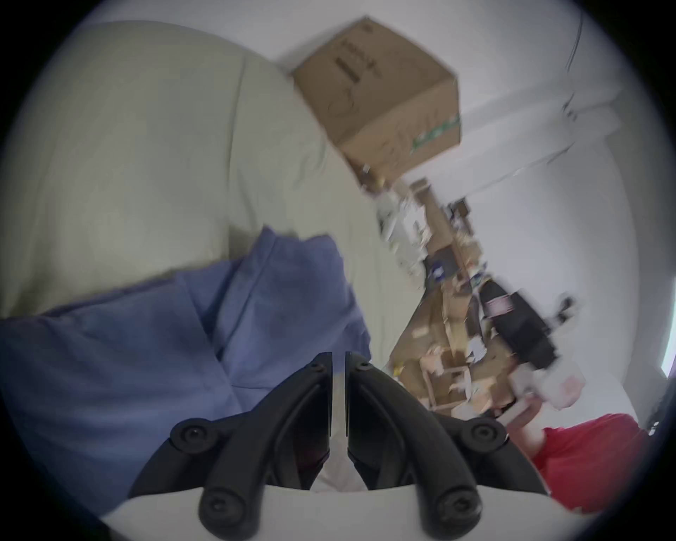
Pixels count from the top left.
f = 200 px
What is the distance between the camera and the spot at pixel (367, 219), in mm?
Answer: About 575 mm from the camera.
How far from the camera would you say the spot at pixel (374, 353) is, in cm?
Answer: Roughly 36.1 cm.
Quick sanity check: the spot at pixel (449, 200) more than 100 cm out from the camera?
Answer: yes
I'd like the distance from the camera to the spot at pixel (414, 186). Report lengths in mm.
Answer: 2534 mm.
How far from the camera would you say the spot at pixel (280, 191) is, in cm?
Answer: It's roughly 28.6 cm from the lens.
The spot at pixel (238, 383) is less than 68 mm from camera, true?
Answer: no
